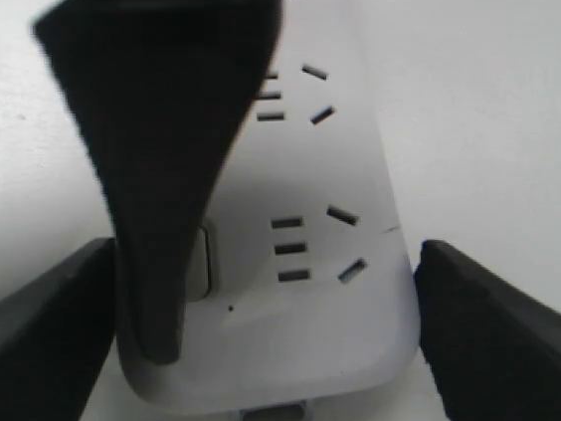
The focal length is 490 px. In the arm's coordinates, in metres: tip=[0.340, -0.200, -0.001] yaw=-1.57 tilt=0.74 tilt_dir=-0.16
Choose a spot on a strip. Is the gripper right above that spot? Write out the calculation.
Strip: at (348, 324)
Where the gripper would land: (272, 293)
Offset right in the image ≈ 0.015 m
Offset up in the image ≈ -0.007 m
Image right, in the arm's axes = (cos(yaw), sin(yaw)) = (cos(-1.57), sin(-1.57)) = (0.001, -1.000)
Image up, in the arm's axes = (-sin(yaw), cos(yaw)) = (1.000, 0.001)
Move = offset right × image right + offset up × image up = 0.015 × (0.001, -1.000) + (-0.007) × (1.000, 0.001) = (-0.007, -0.015) m
Target = tip + move = (0.340, -0.200) + (-0.007, -0.015) = (0.333, -0.215) m
Distance to move = √((-0.007)² + (-0.015)²) = 0.017 m
Lined up (within 0.02 m)? 0.017 < 0.02, so yes
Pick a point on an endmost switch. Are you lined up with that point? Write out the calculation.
Endmost switch: at (201, 263)
Where the gripper would land: (272, 293)
Offset right in the image ≈ -0.018 m
Offset up in the image ≈ 0.006 m
Image right, in the arm's axes = (cos(yaw), sin(yaw)) = (cos(-1.57), sin(-1.57)) = (0.001, -1.000)
Image up, in the arm's axes = (-sin(yaw), cos(yaw)) = (1.000, 0.001)
Move = offset right × image right + offset up × image up = -0.018 × (0.001, -1.000) + 0.006 × (1.000, 0.001) = (0.006, 0.018) m
Target = tip + move = (0.340, -0.200) + (0.006, 0.018) = (0.346, -0.182) m
Distance to move = √(0.006² + 0.018²) = 0.019 m
Lined up (within 0.02 m)? 0.019 < 0.02, so yes
